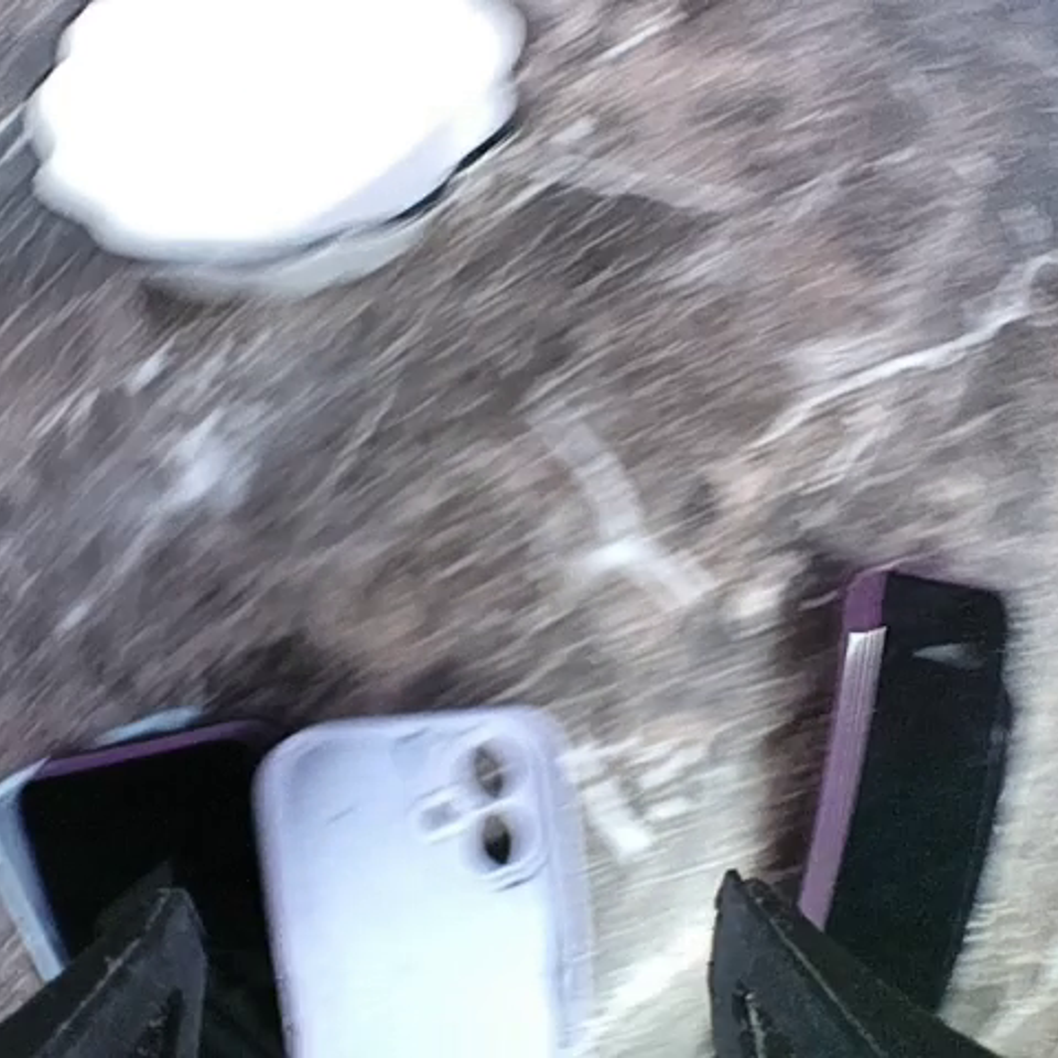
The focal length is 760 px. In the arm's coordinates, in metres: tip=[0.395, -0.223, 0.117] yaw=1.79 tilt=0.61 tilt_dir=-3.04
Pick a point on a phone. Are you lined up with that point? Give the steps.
Phone: pixel (417, 836)
Going straight down, the gripper lands at: (426, 812)
Gap right in the image: about -0.002 m
Gap up in the image: about -0.007 m
Image right, in the arm's axes = (cos(yaw), sin(yaw)) = (cos(1.79), sin(1.79)) = (-0.217, 0.976)
Image up, in the arm's axes = (-sin(yaw), cos(yaw)) = (-0.976, -0.217)
Move = gap right * image right + gap up * image up = -0.002 * (-0.217, 0.976) + (-0.007) * (-0.976, -0.217) = (0.007, 0.000) m
New position = tip + move = (0.395, -0.223) + (0.007, 0.000) = (0.402, -0.223) m
Length of the move = sqrt(0.007^2 + 0.000^2) = 0.007 m
Lined up (within 0.02 m)? 0.007 < 0.02, so yes
